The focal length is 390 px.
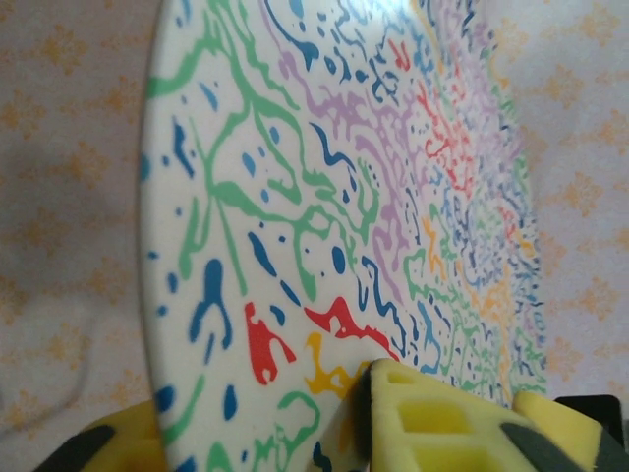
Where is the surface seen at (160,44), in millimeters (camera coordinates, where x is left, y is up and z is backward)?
(24, 31, -62)

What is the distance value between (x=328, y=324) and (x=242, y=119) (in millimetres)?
47

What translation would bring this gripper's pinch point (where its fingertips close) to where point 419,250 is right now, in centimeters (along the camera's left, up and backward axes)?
(-3.7, 3.0, -4.1)

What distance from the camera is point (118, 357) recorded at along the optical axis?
1.555 ft

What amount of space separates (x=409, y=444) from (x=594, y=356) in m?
0.60

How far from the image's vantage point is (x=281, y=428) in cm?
6.9

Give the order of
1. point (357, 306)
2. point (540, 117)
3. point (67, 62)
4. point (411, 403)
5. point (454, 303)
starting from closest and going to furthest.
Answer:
point (411, 403), point (357, 306), point (454, 303), point (67, 62), point (540, 117)

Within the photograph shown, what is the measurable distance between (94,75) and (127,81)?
0.04 meters

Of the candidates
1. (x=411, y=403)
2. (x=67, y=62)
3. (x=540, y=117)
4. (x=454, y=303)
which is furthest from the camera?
(x=540, y=117)

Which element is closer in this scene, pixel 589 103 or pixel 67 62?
pixel 67 62

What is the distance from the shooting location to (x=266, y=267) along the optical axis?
0.07 meters

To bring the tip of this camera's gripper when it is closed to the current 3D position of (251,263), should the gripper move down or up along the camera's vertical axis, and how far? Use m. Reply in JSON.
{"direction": "up", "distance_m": 0.030}

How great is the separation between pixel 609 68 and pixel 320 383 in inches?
24.82

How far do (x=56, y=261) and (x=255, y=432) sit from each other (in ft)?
1.65

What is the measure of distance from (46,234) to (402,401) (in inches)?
20.44

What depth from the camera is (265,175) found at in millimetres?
77

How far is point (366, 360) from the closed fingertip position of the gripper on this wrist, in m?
0.01

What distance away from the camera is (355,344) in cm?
9.3

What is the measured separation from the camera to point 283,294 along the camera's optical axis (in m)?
0.08

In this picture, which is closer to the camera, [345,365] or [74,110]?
[345,365]

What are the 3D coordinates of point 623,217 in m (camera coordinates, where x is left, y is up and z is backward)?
(-0.416, 0.025, -0.508)

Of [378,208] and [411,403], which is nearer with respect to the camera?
[411,403]

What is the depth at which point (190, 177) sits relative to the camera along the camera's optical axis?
6.2cm

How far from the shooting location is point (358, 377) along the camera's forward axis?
7.9cm

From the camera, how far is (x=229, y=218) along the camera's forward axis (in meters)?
0.07

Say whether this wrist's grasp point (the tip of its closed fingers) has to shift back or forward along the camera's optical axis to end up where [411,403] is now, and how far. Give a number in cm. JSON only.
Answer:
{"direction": "back", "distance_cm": 2.3}

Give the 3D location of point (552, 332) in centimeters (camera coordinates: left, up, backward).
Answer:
(-32.4, -12.8, -51.0)
